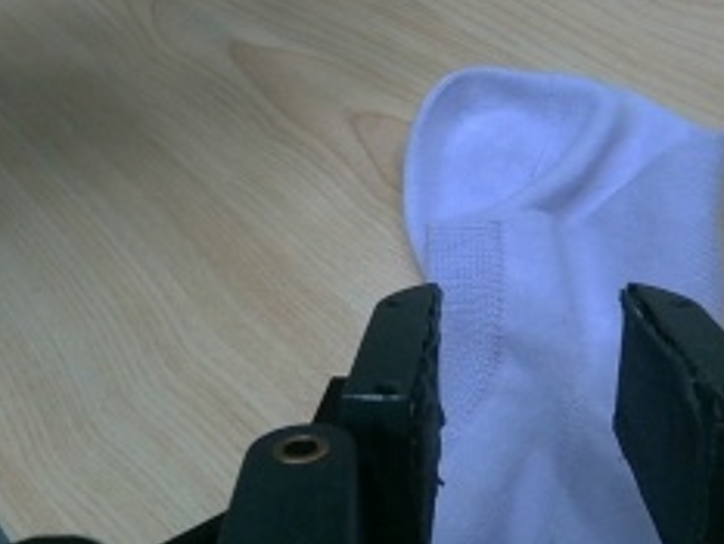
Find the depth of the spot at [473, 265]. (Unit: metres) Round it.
0.16 m
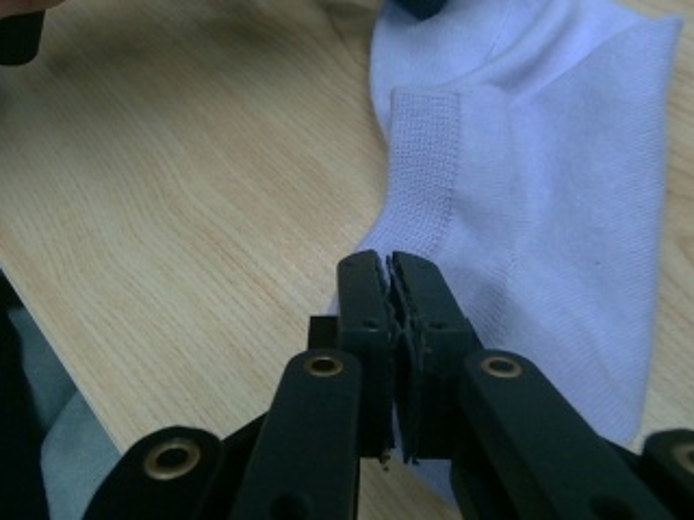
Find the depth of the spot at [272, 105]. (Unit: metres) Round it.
0.14 m
